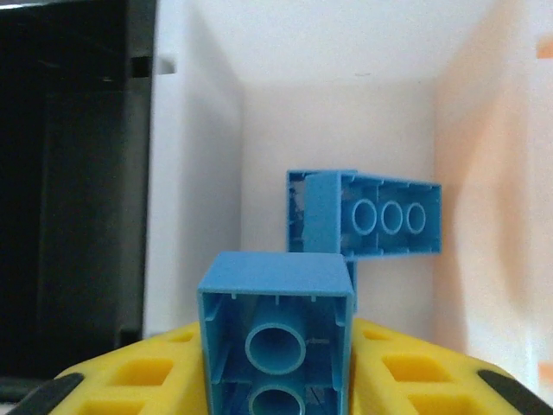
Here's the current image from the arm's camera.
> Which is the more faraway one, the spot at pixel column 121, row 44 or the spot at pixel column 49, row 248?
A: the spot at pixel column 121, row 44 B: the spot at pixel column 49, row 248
B: the spot at pixel column 49, row 248
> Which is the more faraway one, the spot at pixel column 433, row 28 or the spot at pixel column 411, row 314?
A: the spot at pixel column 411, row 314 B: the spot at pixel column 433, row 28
A: the spot at pixel column 411, row 314
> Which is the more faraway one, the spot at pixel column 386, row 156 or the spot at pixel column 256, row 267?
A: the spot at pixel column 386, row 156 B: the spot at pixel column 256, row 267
A: the spot at pixel column 386, row 156
